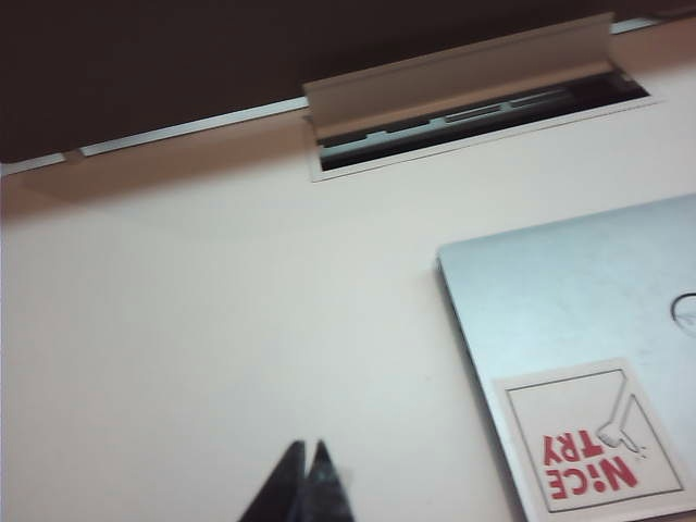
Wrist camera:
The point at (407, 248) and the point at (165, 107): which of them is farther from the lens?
point at (165, 107)
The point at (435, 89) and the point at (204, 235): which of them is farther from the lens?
point at (435, 89)
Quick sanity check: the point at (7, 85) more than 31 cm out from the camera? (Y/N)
Y.
